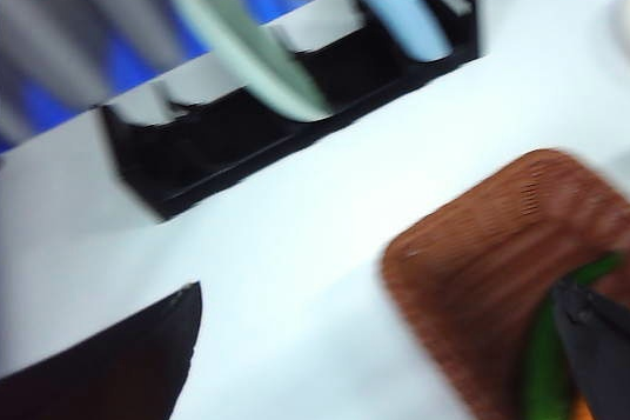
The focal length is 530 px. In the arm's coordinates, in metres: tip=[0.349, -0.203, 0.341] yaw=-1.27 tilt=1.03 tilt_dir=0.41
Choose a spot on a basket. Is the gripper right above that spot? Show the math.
Basket: at (501, 250)
Where the gripper would land: below the image
Error right in the image ≈ 0.057 m
Error up in the image ≈ 0.190 m
Image right, in the arm's axes = (cos(yaw), sin(yaw)) = (cos(-1.27), sin(-1.27)) = (0.296, -0.955)
Image up, in the arm's axes = (-sin(yaw), cos(yaw)) = (0.955, 0.296)
Move = error right * image right + error up * image up = 0.057 * (0.296, -0.955) + 0.190 * (0.955, 0.296) = (0.198, 0.002) m
Goal = tip + move = (0.349, -0.203) + (0.198, 0.002) = (0.547, -0.201) m
Distance to move = sqrt(0.198^2 + 0.002^2) = 0.198 m
Lined up (within 0.02 m)? 0.198 >= 0.02, so no
